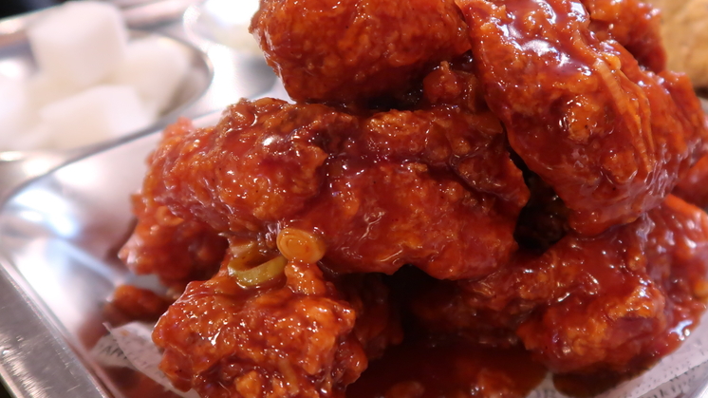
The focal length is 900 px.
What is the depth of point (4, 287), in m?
0.184
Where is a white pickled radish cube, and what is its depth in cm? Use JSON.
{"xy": [94, 116], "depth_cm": 25.3}
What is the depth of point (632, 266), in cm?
17.7
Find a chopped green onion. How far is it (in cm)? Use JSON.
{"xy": [256, 272], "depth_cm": 16.3}
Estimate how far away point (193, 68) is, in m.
0.290
